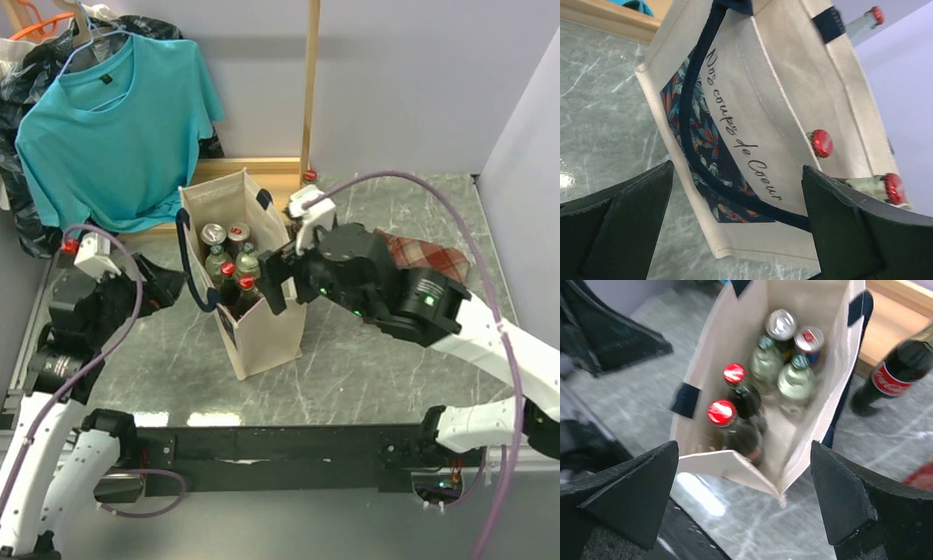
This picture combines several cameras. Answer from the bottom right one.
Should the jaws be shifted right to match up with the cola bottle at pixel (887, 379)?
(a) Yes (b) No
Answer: (a) Yes
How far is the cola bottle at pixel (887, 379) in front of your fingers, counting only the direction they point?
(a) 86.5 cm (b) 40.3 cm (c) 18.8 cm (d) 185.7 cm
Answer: (c) 18.8 cm
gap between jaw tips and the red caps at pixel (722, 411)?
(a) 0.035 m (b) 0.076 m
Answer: (b) 0.076 m
